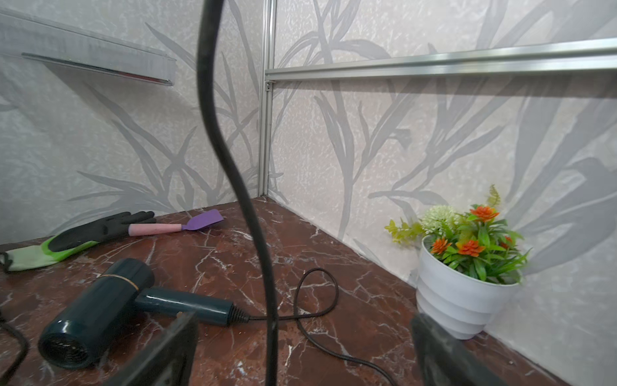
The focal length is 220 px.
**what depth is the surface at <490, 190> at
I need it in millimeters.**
Close to 368 mm.

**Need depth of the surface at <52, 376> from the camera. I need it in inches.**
Around 9 in.

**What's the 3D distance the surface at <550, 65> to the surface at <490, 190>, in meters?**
Roughly 0.17 m.

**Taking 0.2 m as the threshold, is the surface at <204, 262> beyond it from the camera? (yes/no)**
yes

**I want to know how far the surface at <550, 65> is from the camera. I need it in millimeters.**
About 290 mm.

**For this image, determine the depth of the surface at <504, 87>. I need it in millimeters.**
I'd say 353 mm.

